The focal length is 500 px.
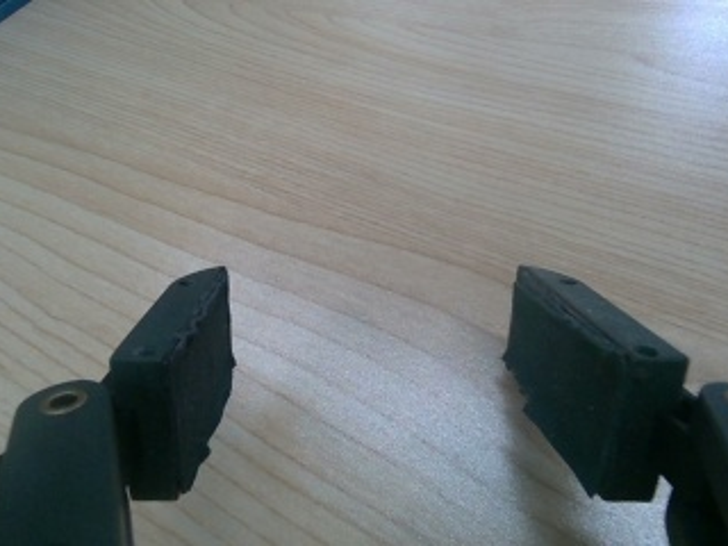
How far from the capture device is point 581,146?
148mm

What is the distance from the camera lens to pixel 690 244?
0.412 feet

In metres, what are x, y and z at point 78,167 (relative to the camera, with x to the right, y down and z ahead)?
(-0.105, -0.039, 0.174)

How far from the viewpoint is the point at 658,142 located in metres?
0.145

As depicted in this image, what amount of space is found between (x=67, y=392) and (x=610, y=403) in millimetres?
73

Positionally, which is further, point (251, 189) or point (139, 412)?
point (251, 189)

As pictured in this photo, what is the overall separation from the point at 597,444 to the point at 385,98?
0.439 feet

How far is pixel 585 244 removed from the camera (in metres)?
0.129

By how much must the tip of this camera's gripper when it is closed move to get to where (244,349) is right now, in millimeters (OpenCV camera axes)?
(-31, 13, 10)

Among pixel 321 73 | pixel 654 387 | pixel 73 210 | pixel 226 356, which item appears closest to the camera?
pixel 654 387

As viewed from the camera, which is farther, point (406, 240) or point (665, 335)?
point (406, 240)

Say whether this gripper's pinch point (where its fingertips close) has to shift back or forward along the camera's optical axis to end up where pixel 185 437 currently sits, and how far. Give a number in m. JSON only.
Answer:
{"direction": "back", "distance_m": 0.042}

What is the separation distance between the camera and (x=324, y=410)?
11.2 cm

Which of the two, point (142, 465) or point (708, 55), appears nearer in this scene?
point (142, 465)

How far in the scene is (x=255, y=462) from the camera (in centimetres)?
10.7

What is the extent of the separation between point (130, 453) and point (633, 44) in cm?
19.0

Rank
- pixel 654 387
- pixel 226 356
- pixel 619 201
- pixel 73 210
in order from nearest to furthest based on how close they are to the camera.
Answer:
pixel 654 387 → pixel 226 356 → pixel 619 201 → pixel 73 210

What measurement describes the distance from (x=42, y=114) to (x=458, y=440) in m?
0.206

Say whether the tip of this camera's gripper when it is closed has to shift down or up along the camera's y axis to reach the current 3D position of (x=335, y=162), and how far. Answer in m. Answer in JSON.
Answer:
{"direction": "up", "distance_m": 0.042}

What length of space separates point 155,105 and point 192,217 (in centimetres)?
6.7

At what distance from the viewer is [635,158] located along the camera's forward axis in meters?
0.143

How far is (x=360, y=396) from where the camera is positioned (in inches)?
4.44

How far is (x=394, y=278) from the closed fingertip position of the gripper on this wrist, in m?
0.019

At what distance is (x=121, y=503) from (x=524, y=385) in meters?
0.079

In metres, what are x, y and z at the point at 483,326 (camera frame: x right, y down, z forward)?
(0.028, 0.013, 0.119)

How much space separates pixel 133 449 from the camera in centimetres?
6.8

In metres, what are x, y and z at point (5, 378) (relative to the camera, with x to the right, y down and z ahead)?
(-0.097, 0.029, 0.126)
